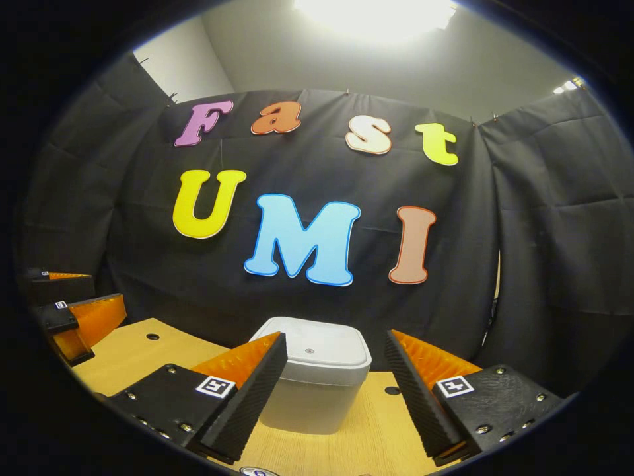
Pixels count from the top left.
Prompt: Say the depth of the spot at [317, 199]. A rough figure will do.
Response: 27 in

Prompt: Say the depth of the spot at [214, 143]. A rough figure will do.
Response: 29 in

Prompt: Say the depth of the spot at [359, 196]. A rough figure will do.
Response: 27 in

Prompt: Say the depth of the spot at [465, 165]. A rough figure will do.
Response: 27 in

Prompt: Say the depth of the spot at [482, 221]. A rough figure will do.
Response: 24 in

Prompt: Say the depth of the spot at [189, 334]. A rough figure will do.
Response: 26 in

